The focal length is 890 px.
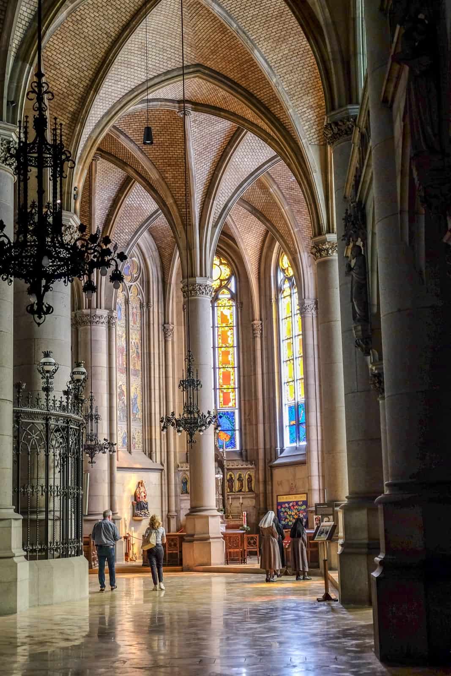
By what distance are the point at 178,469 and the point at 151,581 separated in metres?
11.2

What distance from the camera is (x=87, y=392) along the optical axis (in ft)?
89.0

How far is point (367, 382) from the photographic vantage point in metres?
12.4

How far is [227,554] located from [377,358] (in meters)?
14.5

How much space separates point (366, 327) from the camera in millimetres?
11180

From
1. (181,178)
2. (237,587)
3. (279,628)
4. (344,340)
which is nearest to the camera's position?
(279,628)

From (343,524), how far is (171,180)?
46.2 feet

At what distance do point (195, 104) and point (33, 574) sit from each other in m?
13.2

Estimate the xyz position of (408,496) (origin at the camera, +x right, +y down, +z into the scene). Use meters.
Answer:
(1.49, 1.29, 7.22)

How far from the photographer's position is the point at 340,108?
13484 mm

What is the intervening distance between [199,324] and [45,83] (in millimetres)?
12821

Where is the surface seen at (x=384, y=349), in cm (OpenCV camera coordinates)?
(139, 10, 777)

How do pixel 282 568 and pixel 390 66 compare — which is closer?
pixel 390 66

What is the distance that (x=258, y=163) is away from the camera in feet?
82.1

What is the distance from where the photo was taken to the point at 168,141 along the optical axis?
23.7 m

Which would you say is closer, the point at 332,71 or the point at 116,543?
the point at 332,71

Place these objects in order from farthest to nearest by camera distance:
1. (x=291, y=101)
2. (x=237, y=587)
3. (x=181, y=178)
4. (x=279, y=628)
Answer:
(x=181, y=178)
(x=291, y=101)
(x=237, y=587)
(x=279, y=628)

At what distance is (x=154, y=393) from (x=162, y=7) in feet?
48.1

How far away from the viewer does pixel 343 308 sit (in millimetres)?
12836

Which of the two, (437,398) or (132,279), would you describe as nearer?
(437,398)

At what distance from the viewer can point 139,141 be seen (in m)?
23.7

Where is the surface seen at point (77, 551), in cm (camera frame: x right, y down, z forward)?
(-248, 357, 1490)

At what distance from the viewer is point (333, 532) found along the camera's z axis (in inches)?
489
